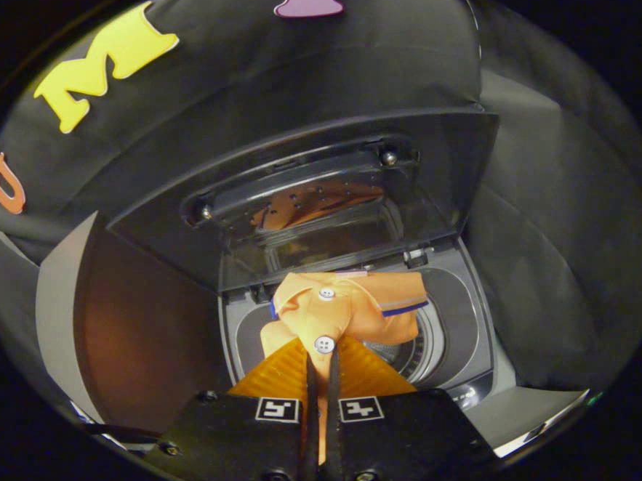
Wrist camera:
Query: Find the grey top-loading washing machine and give the pixel. Write 'can't see it' for anything that's not in the picture.
Result: (471, 326)
